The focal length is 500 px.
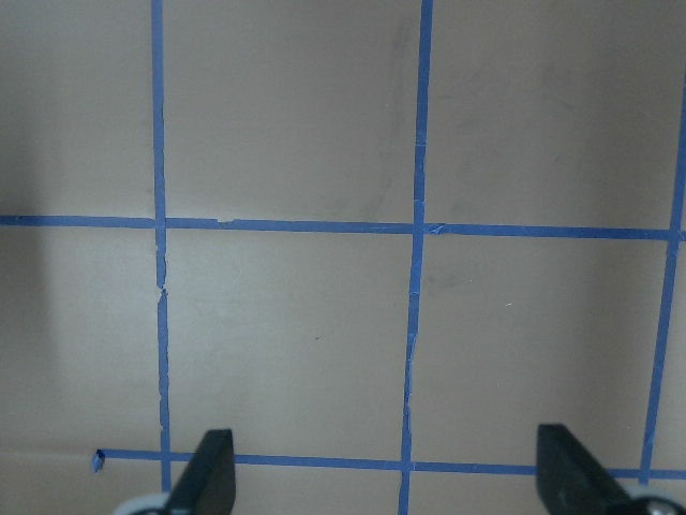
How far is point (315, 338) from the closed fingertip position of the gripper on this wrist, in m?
0.323

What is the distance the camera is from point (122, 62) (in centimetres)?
45.2

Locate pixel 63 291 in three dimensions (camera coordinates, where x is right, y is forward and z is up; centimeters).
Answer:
(-27.3, 48.2, -3.1)

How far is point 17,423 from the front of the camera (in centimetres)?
50.2

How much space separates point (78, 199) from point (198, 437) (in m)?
0.259

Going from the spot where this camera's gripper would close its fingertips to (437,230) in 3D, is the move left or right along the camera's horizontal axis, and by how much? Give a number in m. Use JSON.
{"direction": "right", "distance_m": 0.075}

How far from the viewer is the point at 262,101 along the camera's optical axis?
1.485ft

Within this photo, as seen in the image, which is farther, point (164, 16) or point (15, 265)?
point (15, 265)

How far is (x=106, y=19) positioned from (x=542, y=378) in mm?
524

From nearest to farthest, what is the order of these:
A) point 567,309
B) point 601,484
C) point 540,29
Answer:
point 601,484, point 540,29, point 567,309

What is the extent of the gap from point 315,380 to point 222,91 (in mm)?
285

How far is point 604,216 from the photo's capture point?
45.6cm

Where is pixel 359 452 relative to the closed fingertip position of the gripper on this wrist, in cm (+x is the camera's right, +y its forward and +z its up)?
(0.3, 33.4, -13.4)

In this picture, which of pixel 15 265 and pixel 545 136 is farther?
pixel 15 265

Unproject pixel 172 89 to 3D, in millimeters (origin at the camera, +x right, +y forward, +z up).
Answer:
(-157, 454, 155)

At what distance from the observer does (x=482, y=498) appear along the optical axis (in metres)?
0.496

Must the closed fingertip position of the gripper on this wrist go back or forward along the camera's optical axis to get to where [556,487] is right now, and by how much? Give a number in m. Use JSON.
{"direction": "back", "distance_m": 0.028}

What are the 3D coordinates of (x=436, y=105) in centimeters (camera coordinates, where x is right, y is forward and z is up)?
(8.3, 44.8, 13.9)

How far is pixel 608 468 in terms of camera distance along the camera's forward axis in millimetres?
488

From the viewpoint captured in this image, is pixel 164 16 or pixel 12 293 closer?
pixel 164 16

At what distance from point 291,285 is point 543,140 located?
268 mm

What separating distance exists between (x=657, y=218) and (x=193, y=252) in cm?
43.2

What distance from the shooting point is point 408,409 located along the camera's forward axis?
487mm

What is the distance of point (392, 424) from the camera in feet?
1.605

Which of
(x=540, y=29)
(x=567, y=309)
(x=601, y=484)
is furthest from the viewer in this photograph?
(x=567, y=309)

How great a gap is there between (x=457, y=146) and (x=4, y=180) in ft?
1.397

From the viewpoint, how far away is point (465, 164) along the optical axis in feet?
1.490
